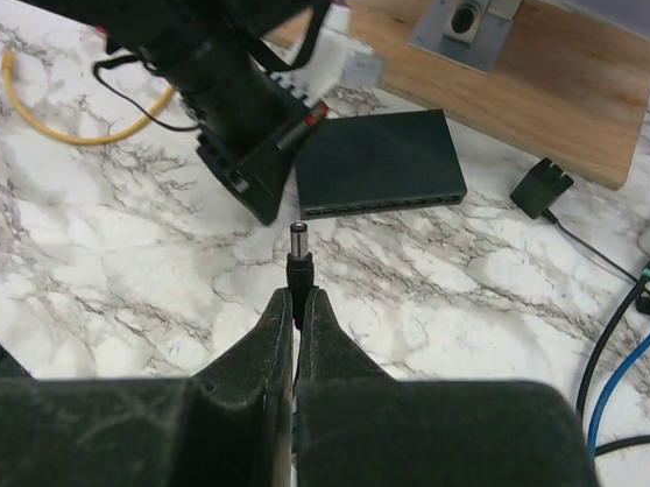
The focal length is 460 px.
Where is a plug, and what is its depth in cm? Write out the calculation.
Position in the image: (545, 182)
Opposite edges: (527, 215), (563, 170)
Size in pixels = √((563 - 527)² + (215 - 170)²) = 58 px
Real size ≈ 5.5 cm
Depth = focal length · real size / size in pixels = 460 · 5.5 / 58 = 43.6 cm
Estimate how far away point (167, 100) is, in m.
0.493
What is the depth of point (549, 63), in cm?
51.9
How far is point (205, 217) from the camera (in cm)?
43.6
